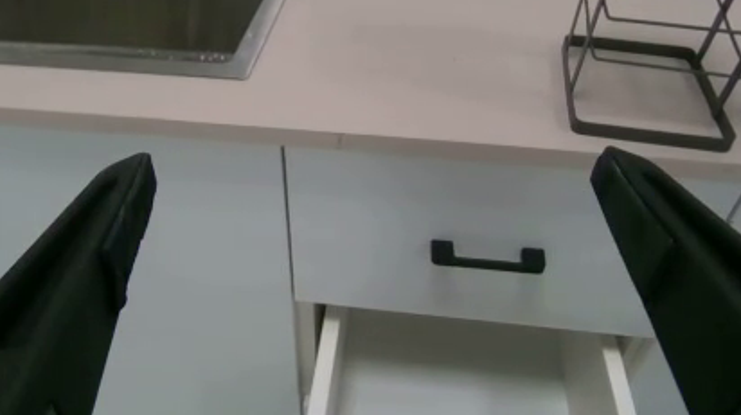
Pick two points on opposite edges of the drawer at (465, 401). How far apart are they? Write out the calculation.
True size ≈ 31.8 cm
Opposite edges: (310, 401), (632, 401)
Apparent size = 632 - 310 = 322 px
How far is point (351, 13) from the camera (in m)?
0.606
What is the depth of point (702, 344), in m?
0.094
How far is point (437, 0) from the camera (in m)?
0.632
